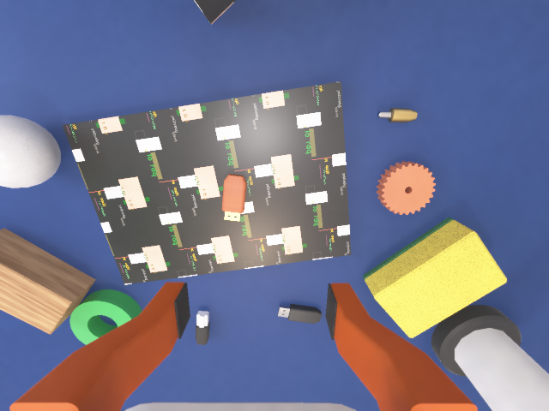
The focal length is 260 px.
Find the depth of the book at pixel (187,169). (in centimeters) 23.4cm
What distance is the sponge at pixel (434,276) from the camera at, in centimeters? 24.3cm
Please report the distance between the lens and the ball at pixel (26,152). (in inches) 7.7in
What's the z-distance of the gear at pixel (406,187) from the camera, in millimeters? 240mm
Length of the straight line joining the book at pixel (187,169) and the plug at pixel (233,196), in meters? 0.048m
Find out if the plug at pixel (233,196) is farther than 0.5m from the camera no
